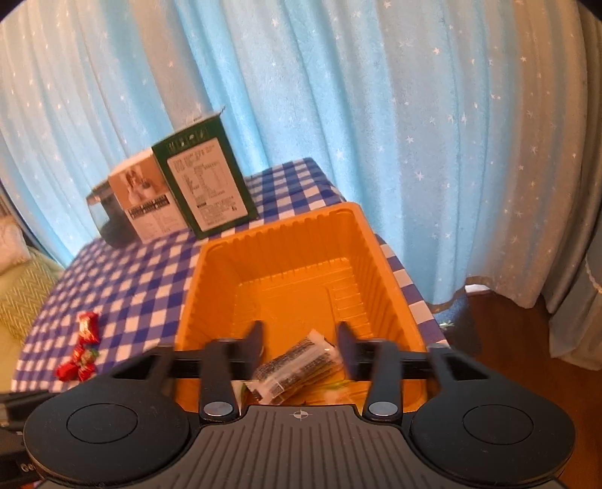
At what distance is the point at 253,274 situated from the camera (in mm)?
380

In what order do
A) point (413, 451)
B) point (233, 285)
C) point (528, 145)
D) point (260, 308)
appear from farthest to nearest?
point (528, 145) > point (233, 285) > point (260, 308) > point (413, 451)

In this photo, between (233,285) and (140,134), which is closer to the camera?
(233,285)

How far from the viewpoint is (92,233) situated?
3.287 ft

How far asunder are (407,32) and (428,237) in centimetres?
62.3

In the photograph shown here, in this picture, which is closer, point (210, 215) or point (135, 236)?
point (210, 215)

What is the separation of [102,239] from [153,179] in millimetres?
394

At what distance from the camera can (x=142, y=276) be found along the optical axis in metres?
0.475

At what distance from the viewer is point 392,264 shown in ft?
1.105

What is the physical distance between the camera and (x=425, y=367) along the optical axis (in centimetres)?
8.0

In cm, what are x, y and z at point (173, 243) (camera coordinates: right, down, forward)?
(-25.9, -3.6, 53.6)

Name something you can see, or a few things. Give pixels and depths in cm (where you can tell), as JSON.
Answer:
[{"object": "clear packet", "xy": [297, 365]}, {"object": "red candies", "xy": [87, 327], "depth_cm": 36.5}, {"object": "tray", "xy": [285, 225], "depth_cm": 35.4}]

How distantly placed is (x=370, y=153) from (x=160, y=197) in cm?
54.7

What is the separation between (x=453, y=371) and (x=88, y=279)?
0.730 meters

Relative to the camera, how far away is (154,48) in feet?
1.562

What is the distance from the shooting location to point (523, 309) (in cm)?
94.2

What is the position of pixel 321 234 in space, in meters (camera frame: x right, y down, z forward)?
(0.028, -0.033, 0.359)

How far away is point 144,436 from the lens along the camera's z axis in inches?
1.69
